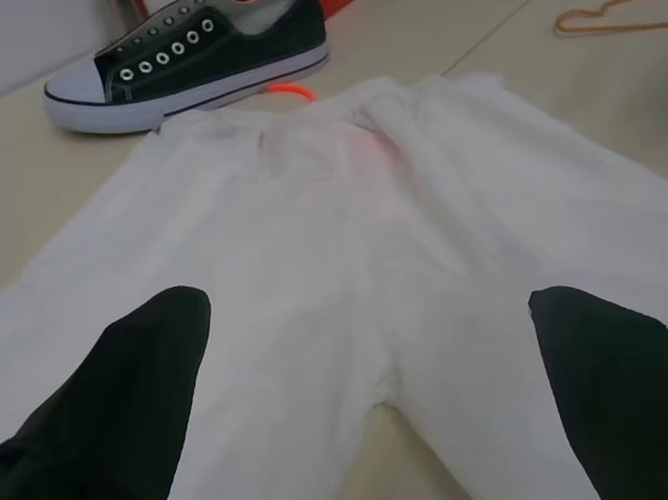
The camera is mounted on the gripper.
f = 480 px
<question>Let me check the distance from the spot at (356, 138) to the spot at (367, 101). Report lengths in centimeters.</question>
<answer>4.9 centimetres</answer>
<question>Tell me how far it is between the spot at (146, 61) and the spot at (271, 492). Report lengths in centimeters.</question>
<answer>37.8 centimetres</answer>
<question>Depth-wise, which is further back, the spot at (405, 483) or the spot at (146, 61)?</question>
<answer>the spot at (146, 61)</answer>
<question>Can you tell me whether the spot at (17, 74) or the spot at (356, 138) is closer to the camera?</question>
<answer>the spot at (356, 138)</answer>
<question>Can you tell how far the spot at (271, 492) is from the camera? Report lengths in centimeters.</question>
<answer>19.1 centimetres</answer>
